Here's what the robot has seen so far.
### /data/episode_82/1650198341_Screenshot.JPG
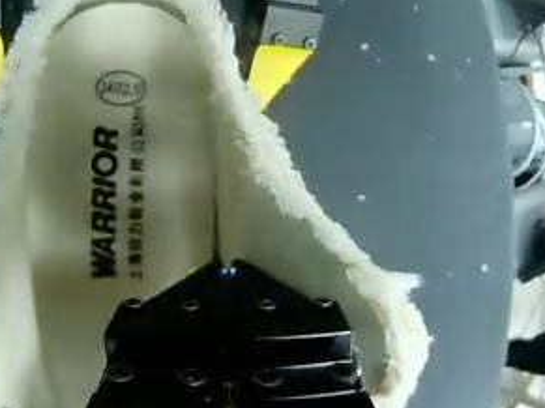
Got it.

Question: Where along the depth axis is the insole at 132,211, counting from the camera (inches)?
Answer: Approximately 5 inches.

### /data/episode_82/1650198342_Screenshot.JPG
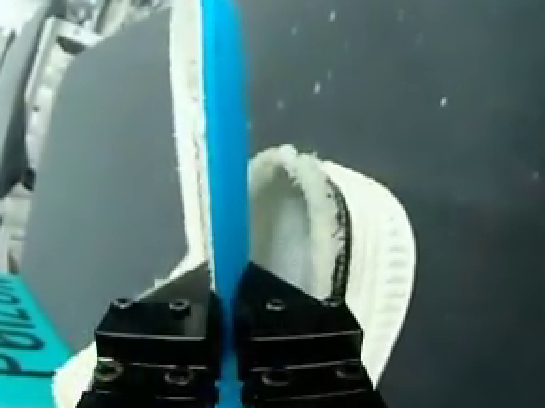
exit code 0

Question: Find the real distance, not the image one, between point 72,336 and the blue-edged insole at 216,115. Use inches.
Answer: Approximately 15 inches.

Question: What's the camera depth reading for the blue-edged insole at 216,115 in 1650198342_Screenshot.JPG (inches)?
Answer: Approximately 4 inches.

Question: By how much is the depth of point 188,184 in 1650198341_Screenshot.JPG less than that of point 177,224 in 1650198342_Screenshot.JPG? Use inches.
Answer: 5 inches.

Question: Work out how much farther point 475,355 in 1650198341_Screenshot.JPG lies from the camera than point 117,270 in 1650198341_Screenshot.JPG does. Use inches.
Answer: Approximately 4 inches.

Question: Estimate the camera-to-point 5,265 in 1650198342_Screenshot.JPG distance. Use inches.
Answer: Approximately 43 inches.

